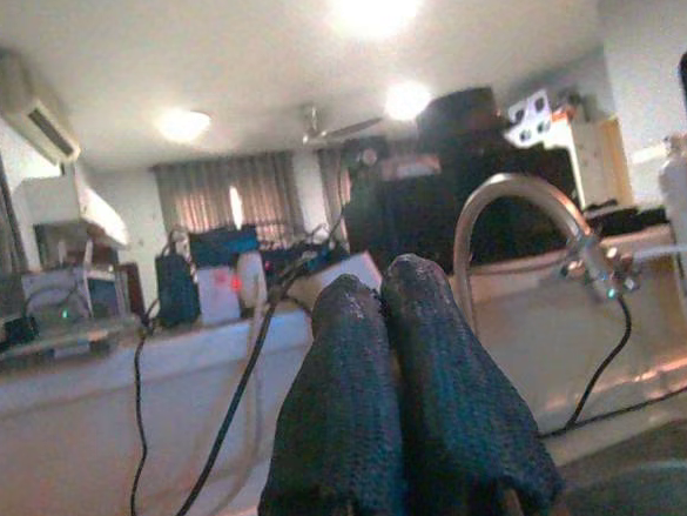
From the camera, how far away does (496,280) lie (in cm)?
57.0

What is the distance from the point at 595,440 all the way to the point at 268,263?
0.443m

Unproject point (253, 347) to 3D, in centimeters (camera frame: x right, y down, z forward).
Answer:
(-9.0, 8.9, 47.3)

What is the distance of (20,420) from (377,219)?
456 mm

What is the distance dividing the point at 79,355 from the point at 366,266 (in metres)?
0.280

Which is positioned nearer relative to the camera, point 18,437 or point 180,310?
point 18,437

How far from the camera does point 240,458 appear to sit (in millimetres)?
468

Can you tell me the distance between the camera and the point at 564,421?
60.6cm

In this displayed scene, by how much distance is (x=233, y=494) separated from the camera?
46.7 cm

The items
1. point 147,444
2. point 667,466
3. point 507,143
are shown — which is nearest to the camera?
point 147,444

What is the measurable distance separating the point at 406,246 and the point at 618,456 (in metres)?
0.349

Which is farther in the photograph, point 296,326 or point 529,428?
point 296,326

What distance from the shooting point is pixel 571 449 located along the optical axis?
556mm

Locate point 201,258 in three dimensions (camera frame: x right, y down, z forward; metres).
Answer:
(-0.159, 0.000, 0.531)

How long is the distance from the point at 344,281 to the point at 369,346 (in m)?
0.028

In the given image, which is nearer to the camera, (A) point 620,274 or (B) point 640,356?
(A) point 620,274

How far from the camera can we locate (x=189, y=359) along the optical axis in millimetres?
458

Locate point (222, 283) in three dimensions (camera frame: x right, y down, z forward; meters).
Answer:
(-0.133, 0.028, 0.522)

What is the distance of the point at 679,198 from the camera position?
23.81 inches

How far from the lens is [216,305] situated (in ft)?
1.693

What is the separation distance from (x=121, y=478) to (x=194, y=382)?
0.343ft

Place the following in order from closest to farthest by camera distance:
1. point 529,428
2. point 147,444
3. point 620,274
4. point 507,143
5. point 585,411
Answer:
point 529,428 < point 620,274 < point 147,444 < point 585,411 < point 507,143

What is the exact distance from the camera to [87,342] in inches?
15.83
